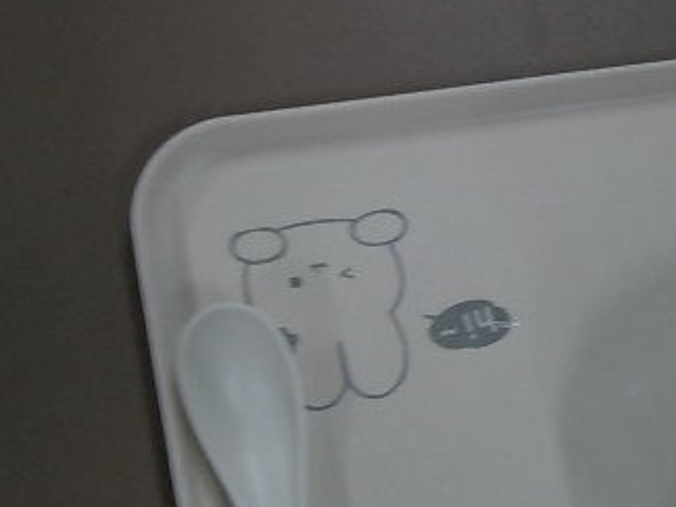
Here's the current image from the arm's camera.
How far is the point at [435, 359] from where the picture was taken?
Around 32.2 centimetres.

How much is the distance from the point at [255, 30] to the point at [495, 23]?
Around 8.6 centimetres.

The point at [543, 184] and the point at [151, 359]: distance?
Around 14.5 centimetres.

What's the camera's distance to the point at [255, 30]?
Around 34.1 centimetres.

